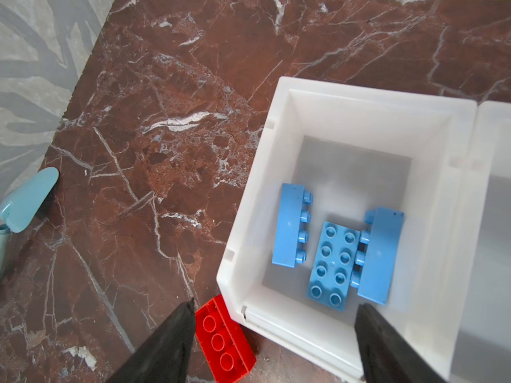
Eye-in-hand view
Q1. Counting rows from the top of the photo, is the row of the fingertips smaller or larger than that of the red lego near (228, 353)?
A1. smaller

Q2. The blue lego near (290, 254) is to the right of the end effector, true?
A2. yep

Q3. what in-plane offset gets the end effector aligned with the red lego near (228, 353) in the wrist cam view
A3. left by 3.6 centimetres; down by 12.3 centimetres

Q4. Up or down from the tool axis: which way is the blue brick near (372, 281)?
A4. down

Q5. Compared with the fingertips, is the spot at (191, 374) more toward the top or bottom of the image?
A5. bottom

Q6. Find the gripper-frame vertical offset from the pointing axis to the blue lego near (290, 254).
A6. down by 4.1 centimetres

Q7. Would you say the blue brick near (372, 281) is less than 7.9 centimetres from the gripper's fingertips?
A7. nope

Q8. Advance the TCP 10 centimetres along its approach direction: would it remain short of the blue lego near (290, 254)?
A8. nope

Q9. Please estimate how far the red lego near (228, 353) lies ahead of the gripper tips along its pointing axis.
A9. 5.2 centimetres

